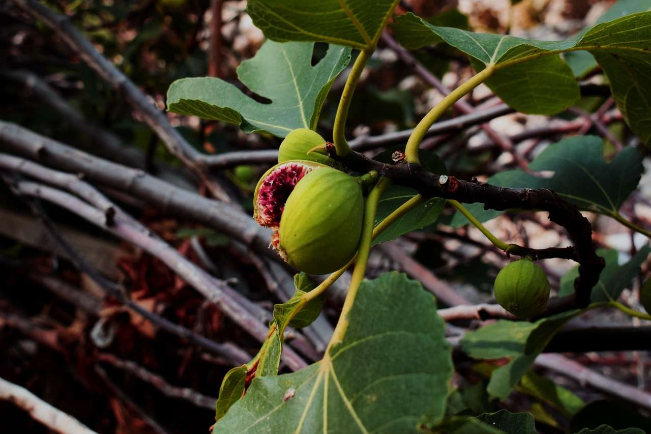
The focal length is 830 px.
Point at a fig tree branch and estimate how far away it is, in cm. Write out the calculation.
Pixel: (499, 204)
Opposite edges: (330, 153), (602, 259)
Apparent size = √((602 − 330)² + (259 − 153)²) = 292 px
Physical size ≈ 13.4 cm
Depth = focal length × physical size / apparent size = 830 × 13.4 / 292 = 38.1 cm
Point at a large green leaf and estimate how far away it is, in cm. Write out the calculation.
Pixel: (361, 372)
Opposite edges: (215, 431), (443, 327)
Apparent size = √((443 − 215)² + (431 − 327)²) = 251 px
Physical size ≈ 9.9 cm
Depth = focal length × physical size / apparent size = 830 × 9.9 / 251 = 32.7 cm
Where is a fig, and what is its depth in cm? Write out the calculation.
Pixel: (311, 213)
Opposite edges: (274, 167), (347, 262)
Apparent size = √((347 − 274)² + (262 − 167)²) = 120 px
Physical size ≈ 5.0 cm
Depth = focal length × physical size / apparent size = 830 × 5.0 / 120 = 34.6 cm
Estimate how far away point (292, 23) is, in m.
0.346
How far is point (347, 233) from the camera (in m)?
0.343
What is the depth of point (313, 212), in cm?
33.9
